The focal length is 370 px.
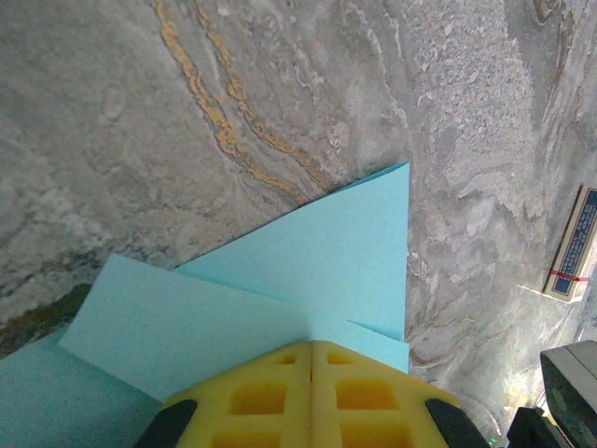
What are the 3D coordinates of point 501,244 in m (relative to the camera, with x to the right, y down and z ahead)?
(0.097, 0.010, 0.178)

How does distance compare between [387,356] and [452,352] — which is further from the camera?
[452,352]

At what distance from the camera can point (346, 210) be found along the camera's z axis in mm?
88

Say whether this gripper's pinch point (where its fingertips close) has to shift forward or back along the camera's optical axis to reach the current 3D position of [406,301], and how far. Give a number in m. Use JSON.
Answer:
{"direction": "forward", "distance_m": 0.032}

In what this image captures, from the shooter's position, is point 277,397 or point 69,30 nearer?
point 69,30

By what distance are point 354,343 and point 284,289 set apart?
0.125 ft

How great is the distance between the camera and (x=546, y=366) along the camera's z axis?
0.165 m

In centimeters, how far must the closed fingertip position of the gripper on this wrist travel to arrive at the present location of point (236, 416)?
3.6

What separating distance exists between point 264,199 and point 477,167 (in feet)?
0.318

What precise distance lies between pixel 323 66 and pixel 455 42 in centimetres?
5.3

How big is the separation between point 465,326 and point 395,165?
0.372ft

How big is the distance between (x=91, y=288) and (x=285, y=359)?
4.3 cm

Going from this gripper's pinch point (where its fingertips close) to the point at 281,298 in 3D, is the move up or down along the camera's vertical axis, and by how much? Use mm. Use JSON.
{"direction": "up", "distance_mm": 18}

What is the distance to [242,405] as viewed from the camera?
0.232ft

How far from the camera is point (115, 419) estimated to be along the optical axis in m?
0.063

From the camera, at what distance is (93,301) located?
0.054m

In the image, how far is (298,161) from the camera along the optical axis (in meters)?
0.074

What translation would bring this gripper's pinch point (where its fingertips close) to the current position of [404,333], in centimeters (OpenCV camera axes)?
(3.5, 0.4, 3.8)

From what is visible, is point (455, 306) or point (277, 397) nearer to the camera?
point (277, 397)

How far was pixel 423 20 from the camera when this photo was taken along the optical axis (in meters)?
0.089

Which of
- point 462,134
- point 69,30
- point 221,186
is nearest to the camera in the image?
point 69,30

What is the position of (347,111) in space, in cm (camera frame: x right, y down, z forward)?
(1.0, -2.5, 8.0)

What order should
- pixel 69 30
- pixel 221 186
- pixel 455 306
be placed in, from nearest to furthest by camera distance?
pixel 69 30, pixel 221 186, pixel 455 306

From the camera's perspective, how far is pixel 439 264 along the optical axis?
0.135 meters

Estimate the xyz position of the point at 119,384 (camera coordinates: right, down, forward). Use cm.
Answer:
(-3.1, 2.7, 6.2)

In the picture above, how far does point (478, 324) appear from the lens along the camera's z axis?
18.9 cm
